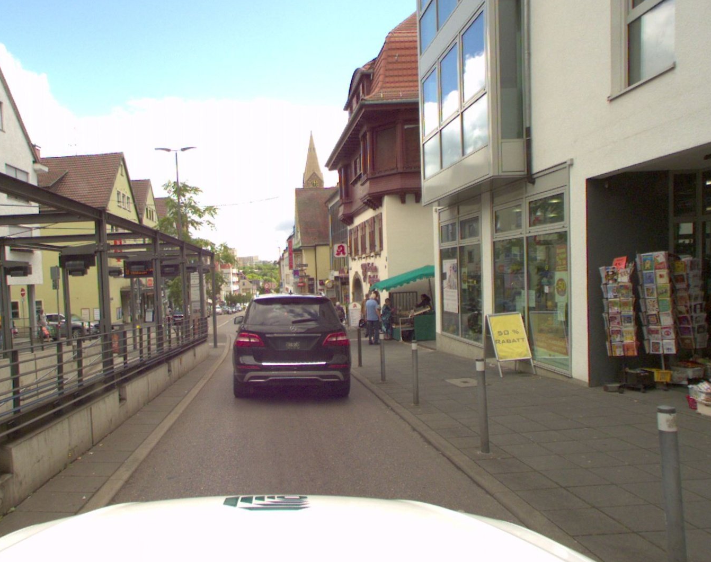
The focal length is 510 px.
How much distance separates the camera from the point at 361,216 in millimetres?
25935

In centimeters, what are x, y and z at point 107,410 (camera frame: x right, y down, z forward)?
(-290, 149, 551)

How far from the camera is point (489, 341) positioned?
10.4 metres

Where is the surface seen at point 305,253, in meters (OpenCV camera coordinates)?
(-5.86, -2.90, 56.18)

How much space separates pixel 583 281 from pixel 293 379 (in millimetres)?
4628

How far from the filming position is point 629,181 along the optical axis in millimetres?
8571

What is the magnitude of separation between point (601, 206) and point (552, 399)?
2.94 m

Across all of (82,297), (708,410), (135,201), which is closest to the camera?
(708,410)

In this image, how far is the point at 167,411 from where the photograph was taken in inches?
272

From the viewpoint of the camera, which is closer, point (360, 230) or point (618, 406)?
point (618, 406)

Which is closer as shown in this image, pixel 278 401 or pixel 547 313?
pixel 278 401

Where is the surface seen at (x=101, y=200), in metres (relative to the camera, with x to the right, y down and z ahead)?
(-18.48, -5.81, 34.67)

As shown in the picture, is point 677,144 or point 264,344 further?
point 264,344

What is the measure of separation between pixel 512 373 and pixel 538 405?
9.31ft

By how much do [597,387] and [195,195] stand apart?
1914 centimetres

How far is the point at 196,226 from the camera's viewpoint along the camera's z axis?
72.9 feet

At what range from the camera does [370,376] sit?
10465 mm

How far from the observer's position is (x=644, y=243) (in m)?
8.66

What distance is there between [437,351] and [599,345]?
653 centimetres

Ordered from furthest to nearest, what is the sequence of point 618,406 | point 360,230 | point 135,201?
point 135,201 → point 360,230 → point 618,406

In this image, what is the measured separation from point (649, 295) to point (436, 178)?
5.73m

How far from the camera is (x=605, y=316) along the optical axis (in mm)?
8160

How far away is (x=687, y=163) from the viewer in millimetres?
8347
